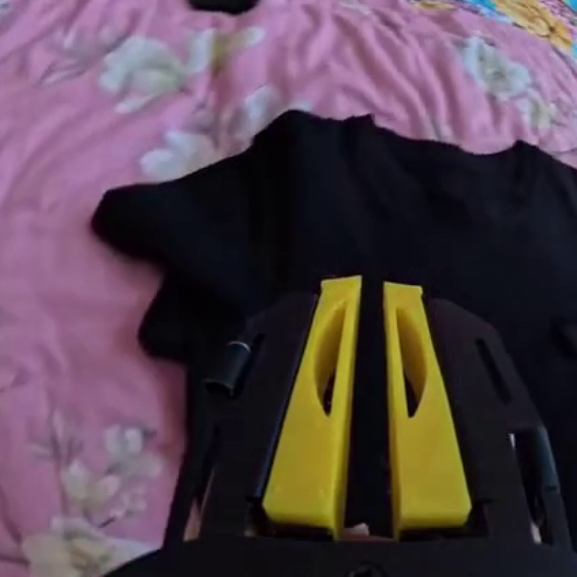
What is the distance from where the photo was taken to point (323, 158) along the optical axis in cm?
32.2

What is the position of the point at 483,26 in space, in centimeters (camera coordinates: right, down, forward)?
(29.7, -43.6, 48.4)

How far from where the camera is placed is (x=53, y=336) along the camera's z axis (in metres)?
0.250

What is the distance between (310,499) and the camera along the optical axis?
0.064 meters

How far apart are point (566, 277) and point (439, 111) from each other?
229 millimetres

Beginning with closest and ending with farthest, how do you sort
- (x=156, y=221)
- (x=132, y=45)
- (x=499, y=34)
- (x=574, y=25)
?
1. (x=156, y=221)
2. (x=132, y=45)
3. (x=499, y=34)
4. (x=574, y=25)

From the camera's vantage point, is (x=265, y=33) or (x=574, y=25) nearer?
(x=265, y=33)

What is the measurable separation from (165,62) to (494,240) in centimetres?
37.3

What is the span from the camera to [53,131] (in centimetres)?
30.4

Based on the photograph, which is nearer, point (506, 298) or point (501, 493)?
point (501, 493)

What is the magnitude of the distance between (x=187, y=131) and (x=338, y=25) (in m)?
0.241

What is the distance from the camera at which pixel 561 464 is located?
247 millimetres

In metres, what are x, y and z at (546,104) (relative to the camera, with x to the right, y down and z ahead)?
(0.351, -0.266, 0.419)

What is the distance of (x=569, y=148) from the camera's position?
0.397 m

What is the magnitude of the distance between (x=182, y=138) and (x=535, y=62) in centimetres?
56.5

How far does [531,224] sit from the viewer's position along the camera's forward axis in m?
0.331

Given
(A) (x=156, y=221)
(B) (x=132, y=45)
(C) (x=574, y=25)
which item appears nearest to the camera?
(A) (x=156, y=221)

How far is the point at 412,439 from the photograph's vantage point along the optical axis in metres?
0.070

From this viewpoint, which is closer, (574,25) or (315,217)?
(315,217)

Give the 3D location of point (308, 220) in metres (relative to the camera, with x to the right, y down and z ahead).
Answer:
(0.015, -0.054, 0.301)

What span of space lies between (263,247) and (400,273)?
0.110m

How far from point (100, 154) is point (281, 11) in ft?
0.893

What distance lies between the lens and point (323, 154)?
32.3cm
